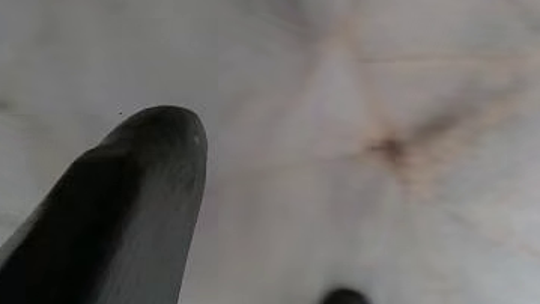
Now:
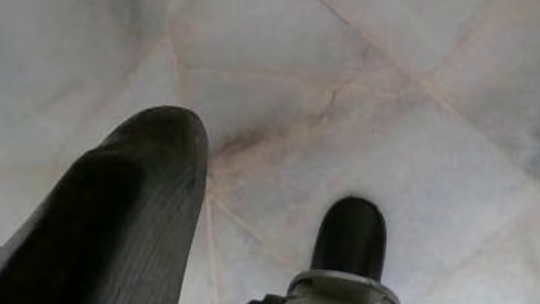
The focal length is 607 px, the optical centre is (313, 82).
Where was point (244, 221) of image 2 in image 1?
[451, 206]
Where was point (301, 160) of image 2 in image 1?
[497, 136]
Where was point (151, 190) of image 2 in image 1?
on the gripper
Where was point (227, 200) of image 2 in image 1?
[429, 188]
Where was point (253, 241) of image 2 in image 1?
[464, 224]
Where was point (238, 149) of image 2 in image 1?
[431, 135]
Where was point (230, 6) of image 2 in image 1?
out of view
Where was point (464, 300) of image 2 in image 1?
out of view
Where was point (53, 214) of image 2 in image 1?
on the gripper
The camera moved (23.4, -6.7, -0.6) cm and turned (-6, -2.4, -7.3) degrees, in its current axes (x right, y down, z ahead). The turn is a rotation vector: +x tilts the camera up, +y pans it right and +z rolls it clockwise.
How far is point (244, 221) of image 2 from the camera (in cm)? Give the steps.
In image 1: (451, 206)
Lens distortion: small
Without the rotation = (451, 206) rotated by (6, 2.4, 7.3) degrees = (463, 160)
Shift in x = 463 − 244 = 219 px
Pixels from centre = 463 − 313 = 150 px
Depth = (focal length × move right − pixels from centre × move ahead) ÷ shift = (607 × 23.4 − 150 × (-0.6)) ÷ 219 = (14203.8 − (-90)) ÷ 219 = 14293.8 ÷ 219 = 65.3 cm
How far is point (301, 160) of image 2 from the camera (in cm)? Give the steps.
In image 1: (497, 136)
Lens distortion: small
Without the rotation = (497, 136) rotated by (6, 2.4, 7.3) degrees = (520, 97)
Shift in x = 520 − 301 = 219 px
Pixels from centre = 520 − 313 = 207 px
Depth = (focal length × move right − pixels from centre × move ahead) ÷ shift = (607 × 23.4 − 207 × (-0.6)) ÷ 219 = (14203.8 − (-124.2)) ÷ 219 = 14328 ÷ 219 = 65.4 cm
